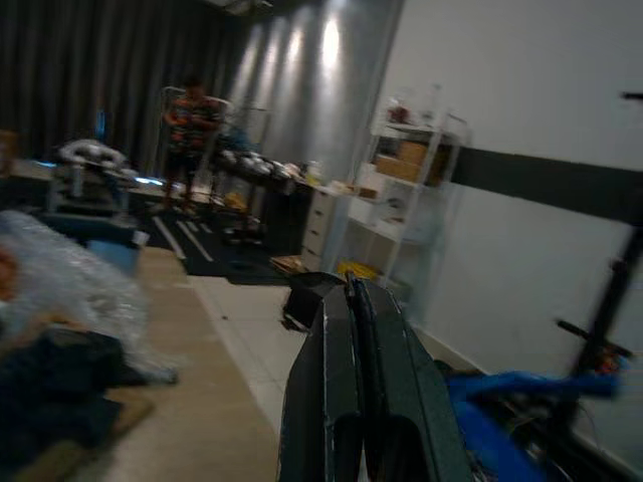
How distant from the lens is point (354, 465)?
0.066 metres

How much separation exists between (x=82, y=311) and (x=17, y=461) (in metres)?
0.149

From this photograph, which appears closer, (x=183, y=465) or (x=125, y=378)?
(x=183, y=465)

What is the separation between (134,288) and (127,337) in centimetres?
7.6

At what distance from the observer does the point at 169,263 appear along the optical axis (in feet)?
2.537

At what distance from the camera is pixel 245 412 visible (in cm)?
40.2

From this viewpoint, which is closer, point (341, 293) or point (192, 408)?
point (341, 293)

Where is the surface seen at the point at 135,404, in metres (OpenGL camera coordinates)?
(-0.171, -0.153, -0.376)

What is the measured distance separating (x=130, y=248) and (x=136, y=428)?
0.447 meters

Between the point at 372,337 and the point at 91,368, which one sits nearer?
the point at 372,337

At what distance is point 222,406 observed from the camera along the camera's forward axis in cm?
40.3

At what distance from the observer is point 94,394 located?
336mm

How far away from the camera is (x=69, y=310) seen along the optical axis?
405 mm

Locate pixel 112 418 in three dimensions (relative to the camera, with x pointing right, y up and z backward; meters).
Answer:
(-0.174, -0.151, -0.341)

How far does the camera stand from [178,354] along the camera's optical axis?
0.469 metres

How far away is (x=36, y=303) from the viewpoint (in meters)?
0.399

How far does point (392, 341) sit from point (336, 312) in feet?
0.053
